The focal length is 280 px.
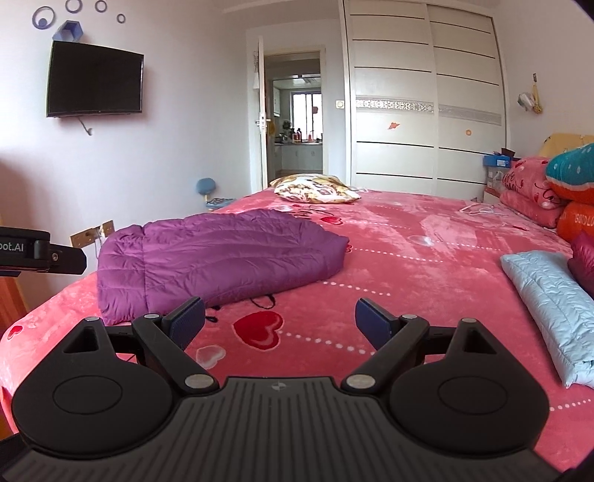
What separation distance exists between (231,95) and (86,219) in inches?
74.59

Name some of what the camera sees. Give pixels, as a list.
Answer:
- light blue folded garment [553, 292]

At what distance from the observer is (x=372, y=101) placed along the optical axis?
80.53 inches

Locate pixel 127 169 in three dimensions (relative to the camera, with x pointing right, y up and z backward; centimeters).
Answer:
(-105.3, 49.4, -146.8)

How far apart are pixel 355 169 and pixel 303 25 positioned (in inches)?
67.85

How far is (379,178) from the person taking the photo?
2.275 metres

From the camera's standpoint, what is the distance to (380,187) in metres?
2.297

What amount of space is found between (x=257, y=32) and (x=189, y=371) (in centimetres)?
337.2

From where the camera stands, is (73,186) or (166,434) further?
(73,186)

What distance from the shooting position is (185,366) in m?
0.065

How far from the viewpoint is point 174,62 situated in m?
1.626

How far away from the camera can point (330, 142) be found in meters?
2.576

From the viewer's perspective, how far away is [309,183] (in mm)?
1188

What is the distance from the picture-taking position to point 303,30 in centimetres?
224.5

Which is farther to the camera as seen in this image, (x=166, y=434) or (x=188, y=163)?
(x=188, y=163)

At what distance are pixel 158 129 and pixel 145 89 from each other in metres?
0.323

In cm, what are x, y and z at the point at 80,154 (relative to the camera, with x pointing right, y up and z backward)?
(-116.9, 51.0, -110.7)

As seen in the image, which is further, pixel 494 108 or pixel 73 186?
pixel 494 108
